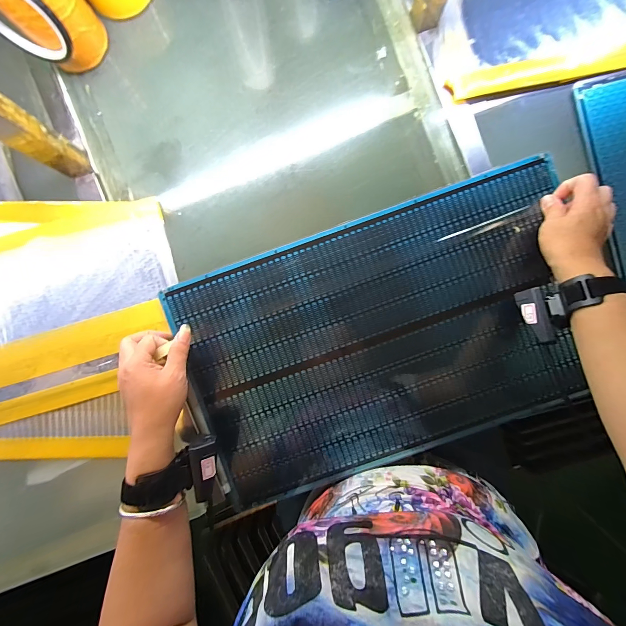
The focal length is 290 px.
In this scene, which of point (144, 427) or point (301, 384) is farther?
point (301, 384)

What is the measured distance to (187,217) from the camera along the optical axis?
1.277 ft

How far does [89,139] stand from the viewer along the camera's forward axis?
1.278ft

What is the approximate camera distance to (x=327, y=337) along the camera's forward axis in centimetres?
39.5

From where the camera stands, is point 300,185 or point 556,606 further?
point 300,185

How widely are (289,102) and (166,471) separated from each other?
47.7 cm

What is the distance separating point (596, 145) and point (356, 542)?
552 millimetres

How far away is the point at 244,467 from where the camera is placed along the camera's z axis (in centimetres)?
39.6

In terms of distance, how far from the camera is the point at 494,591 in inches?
6.95

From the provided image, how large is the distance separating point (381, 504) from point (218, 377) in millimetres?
251

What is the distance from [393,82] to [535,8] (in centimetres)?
19.8

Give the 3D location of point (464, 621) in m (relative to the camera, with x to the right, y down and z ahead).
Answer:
(0.083, 0.169, 0.159)

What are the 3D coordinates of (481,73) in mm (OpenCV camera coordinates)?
(220, -313, 378)

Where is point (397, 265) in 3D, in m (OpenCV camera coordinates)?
(0.114, -0.064, 0.392)

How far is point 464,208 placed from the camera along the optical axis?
0.391m

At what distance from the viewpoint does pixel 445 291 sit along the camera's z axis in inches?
15.40

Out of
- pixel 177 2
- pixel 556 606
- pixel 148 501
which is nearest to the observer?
pixel 556 606

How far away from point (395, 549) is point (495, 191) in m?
0.424

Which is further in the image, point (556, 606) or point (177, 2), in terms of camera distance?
point (177, 2)

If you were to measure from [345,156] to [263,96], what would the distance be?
0.136 metres

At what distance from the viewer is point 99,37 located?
0.382 metres

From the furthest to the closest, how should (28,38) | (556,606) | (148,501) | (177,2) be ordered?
(177,2)
(28,38)
(148,501)
(556,606)

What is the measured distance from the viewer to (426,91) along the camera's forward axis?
38.9 cm
